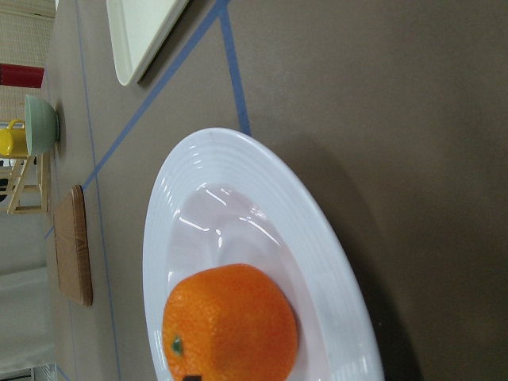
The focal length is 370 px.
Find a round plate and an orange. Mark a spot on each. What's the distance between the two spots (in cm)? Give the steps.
Round plate: pixel (228, 204), depth: about 21.5 cm
Orange: pixel (230, 329), depth: about 16.1 cm
Offset in the image plane: about 5.3 cm
Depth offset = 21.5 - 16.1 = 5.4 cm
Distance = sqrt(offset in the image plane^2 + depth offset^2) = sqrt(5.3^2 + 5.4^2) = 7.6 cm
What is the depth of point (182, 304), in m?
0.177
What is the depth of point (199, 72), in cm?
27.3
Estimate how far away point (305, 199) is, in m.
0.134
